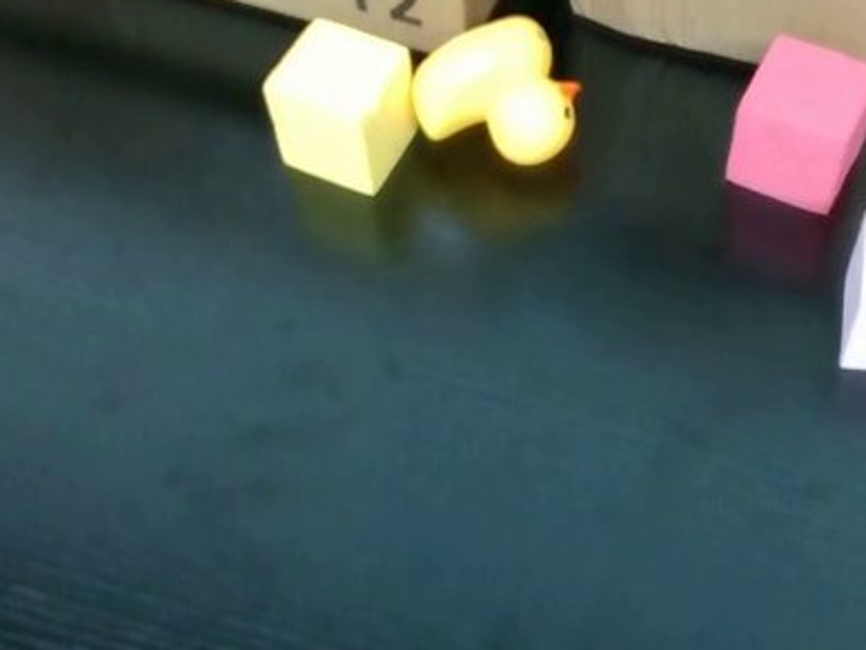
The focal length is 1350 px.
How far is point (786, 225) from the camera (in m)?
0.464
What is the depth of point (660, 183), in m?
0.471
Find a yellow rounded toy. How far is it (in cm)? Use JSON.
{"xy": [488, 76], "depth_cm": 45.8}
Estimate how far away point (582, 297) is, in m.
0.446
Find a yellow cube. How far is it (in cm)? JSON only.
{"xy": [341, 87], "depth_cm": 44.4}
